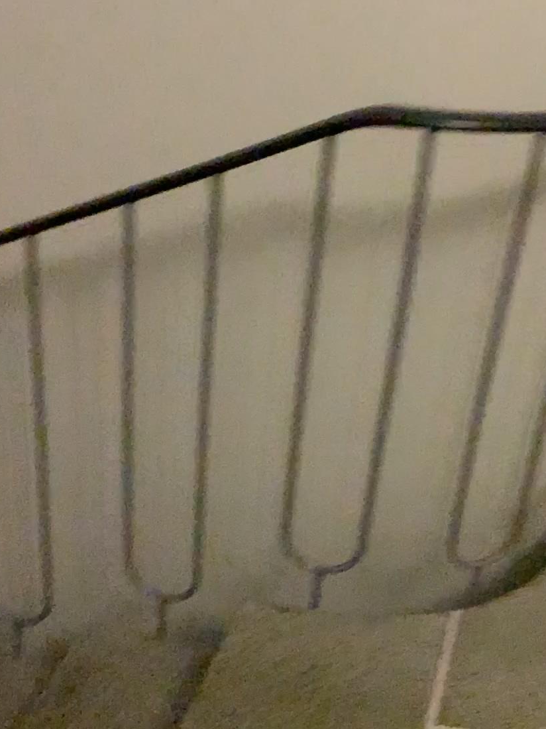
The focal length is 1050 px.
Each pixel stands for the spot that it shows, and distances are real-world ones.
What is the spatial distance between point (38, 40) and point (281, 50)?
44cm

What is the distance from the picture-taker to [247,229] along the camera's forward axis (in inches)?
81.1

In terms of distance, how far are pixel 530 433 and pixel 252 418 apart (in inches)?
23.4

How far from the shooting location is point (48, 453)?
239 centimetres

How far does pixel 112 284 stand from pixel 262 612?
74 cm

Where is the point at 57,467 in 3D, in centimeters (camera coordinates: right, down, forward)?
(-48, 23, 241)

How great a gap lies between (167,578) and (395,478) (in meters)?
0.62

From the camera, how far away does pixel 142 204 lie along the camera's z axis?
207 cm

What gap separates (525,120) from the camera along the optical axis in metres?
1.85

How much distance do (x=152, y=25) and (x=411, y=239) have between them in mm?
597

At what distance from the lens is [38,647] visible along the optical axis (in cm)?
221

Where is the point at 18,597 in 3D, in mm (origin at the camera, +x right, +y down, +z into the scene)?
(-618, 567, 2593)

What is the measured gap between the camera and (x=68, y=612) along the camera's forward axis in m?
2.47

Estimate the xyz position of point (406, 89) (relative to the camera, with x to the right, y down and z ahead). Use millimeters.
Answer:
(236, -485, 1875)

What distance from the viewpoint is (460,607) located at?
1941 mm

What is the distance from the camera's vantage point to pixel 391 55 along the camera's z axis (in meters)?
1.84

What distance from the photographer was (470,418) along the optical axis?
6.91ft
